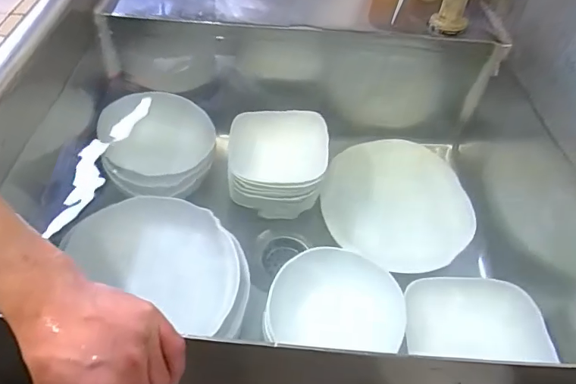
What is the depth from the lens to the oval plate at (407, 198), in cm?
66.8
